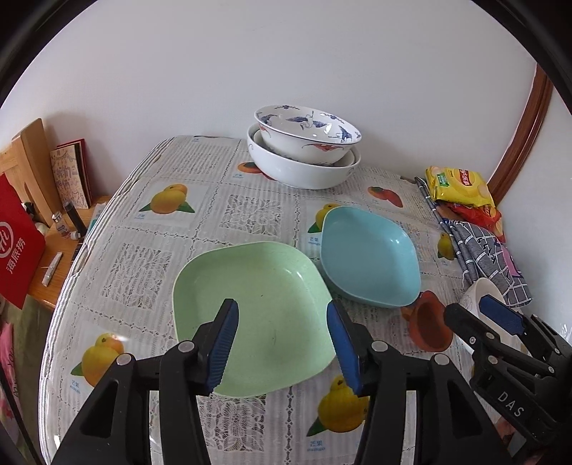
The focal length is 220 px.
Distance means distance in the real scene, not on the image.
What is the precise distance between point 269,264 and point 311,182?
147mm

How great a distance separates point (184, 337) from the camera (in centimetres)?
16.4

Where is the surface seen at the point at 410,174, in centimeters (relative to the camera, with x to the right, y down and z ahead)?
(33.8, -19.7, 48.7)

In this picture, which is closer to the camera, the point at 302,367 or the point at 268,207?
the point at 302,367

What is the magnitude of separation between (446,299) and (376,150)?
0.365 metres

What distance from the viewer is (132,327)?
0.175 m

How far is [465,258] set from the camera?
302 millimetres

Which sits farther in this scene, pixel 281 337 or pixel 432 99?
pixel 432 99

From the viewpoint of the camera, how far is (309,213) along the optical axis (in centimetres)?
30.7

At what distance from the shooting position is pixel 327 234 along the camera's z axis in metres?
0.280

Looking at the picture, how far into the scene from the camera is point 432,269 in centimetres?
29.6

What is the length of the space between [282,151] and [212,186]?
118mm

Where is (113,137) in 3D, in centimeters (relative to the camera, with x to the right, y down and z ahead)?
(-43.9, -28.9, 38.8)

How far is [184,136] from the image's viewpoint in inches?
16.10

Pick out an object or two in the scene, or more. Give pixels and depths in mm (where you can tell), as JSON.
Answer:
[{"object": "green plate", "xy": [264, 283], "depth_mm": 227}, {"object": "wooden side table", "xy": [49, 248]}, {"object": "blue plate", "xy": [368, 254], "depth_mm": 283}]

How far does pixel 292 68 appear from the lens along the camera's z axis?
1.064 feet

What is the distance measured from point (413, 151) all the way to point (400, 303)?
1.386 ft

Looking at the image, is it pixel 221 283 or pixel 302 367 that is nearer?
pixel 302 367
